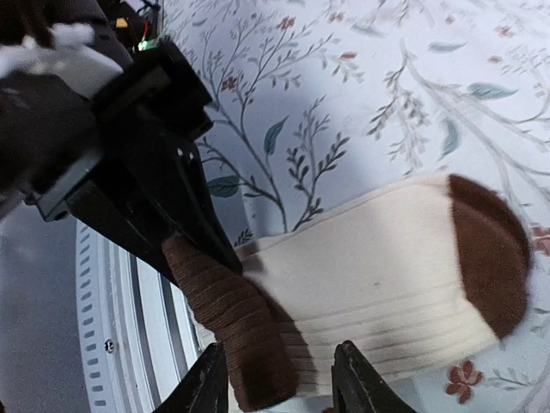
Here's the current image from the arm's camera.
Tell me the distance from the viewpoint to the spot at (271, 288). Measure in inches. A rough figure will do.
6 in, roughly.

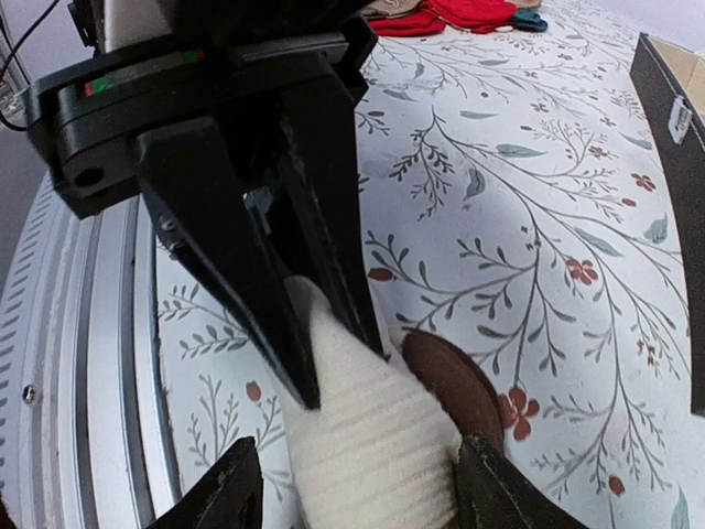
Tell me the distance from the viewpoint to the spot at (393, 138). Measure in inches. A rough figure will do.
9 in, roughly.

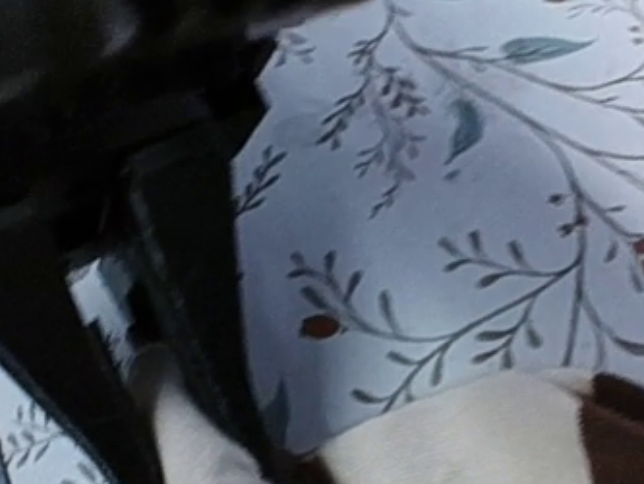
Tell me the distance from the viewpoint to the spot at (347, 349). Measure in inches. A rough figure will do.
6 in, roughly.

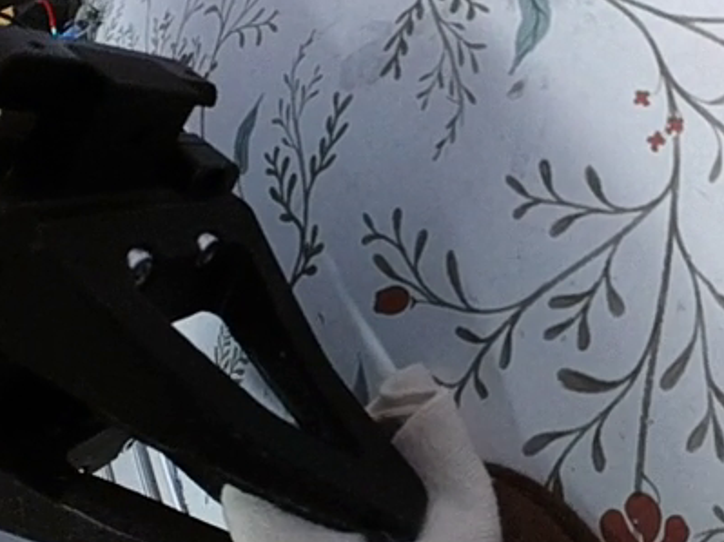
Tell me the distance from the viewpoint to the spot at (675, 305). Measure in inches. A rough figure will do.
4 in, roughly.

